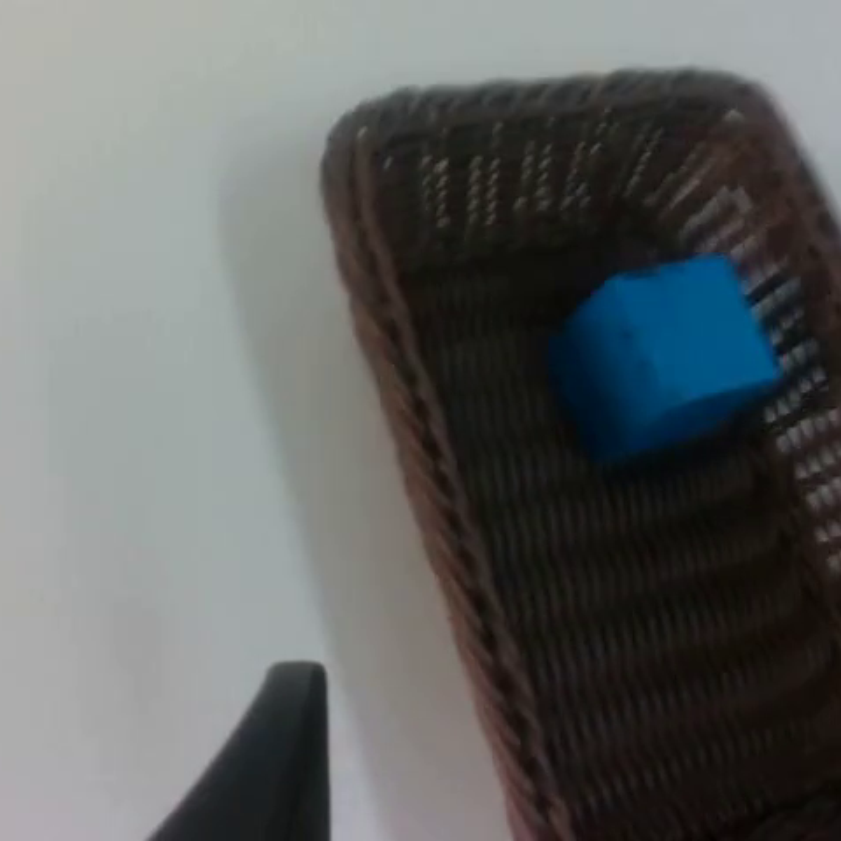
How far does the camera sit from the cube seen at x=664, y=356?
35 cm

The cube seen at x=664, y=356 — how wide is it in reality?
7 cm

